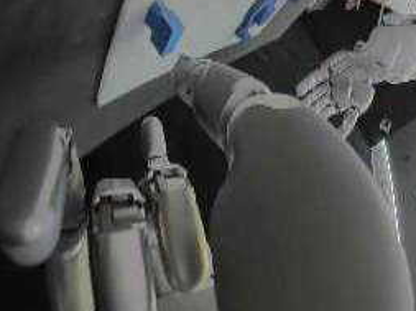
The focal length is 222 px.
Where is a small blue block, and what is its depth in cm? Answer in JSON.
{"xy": [163, 25], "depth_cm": 12.9}
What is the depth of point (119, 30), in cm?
12.6
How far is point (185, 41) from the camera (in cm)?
21.3
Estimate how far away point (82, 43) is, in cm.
11.6
